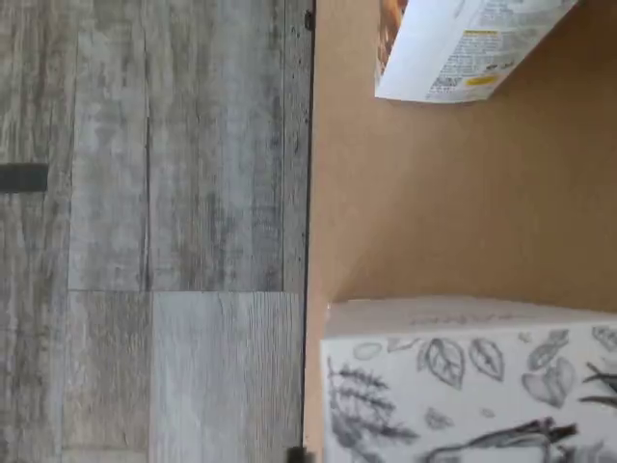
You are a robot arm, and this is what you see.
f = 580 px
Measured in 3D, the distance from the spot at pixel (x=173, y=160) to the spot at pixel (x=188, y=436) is 173 mm.
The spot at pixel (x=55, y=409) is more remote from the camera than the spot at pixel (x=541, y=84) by 64 mm.
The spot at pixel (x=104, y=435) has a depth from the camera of 360 mm.
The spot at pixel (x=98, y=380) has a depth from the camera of 362 mm.
